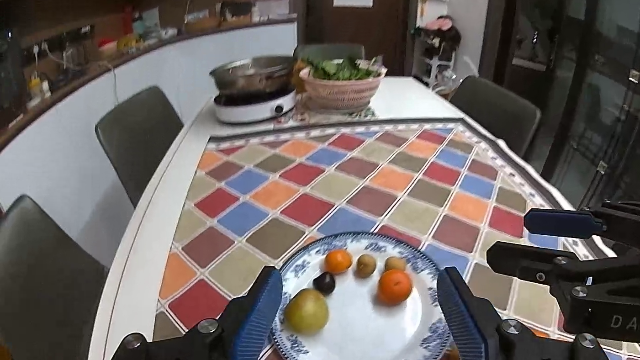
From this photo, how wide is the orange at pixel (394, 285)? 3.9 cm
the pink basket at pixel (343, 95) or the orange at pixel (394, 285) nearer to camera the orange
